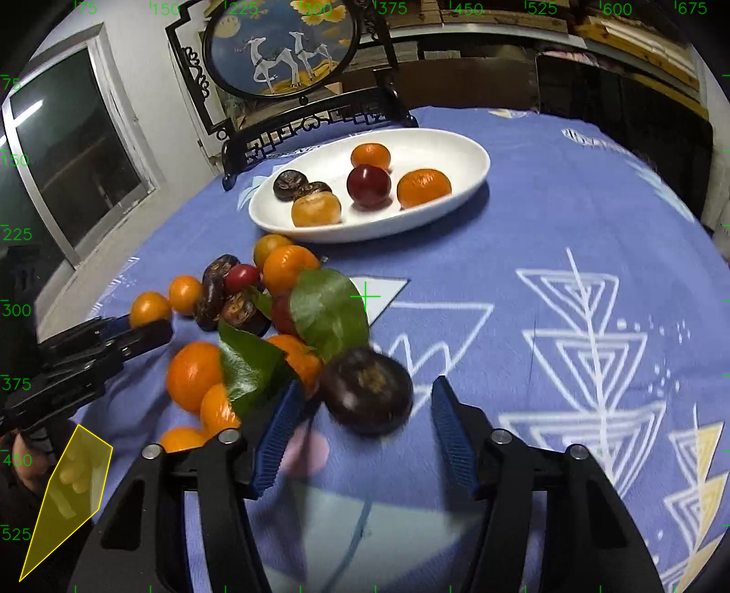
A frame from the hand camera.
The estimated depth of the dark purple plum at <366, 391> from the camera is 0.116 meters.
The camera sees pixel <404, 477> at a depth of 0.111 meters.
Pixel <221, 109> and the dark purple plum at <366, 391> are 1.766 meters apart.
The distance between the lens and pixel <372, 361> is 0.128 meters.
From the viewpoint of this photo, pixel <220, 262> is 0.231 meters away.
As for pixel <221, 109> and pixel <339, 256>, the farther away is pixel <221, 109>.
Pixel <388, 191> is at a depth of 0.238 meters.
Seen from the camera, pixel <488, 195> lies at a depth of 0.245 meters.
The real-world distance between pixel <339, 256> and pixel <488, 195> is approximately 0.161 meters.
